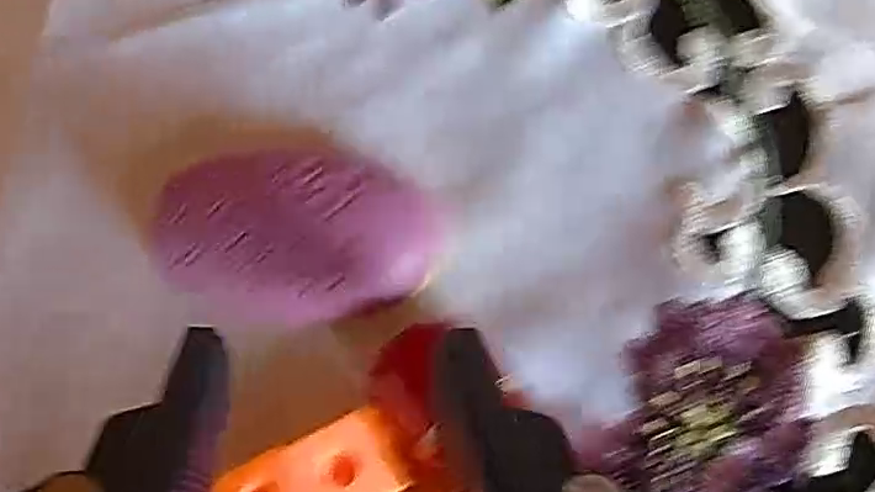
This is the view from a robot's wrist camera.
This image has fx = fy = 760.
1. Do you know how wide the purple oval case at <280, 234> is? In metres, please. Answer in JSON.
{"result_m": 0.041}
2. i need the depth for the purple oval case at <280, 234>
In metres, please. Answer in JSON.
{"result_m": 0.171}
